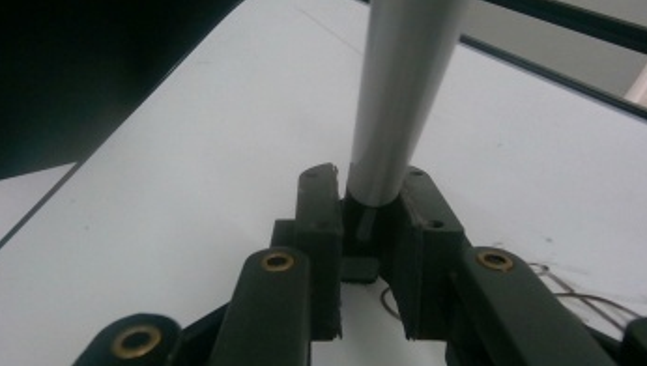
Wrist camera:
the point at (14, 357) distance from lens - 6 inches
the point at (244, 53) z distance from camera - 7 inches
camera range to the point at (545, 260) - 4 inches
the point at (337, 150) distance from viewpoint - 5 inches
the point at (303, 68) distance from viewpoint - 6 inches
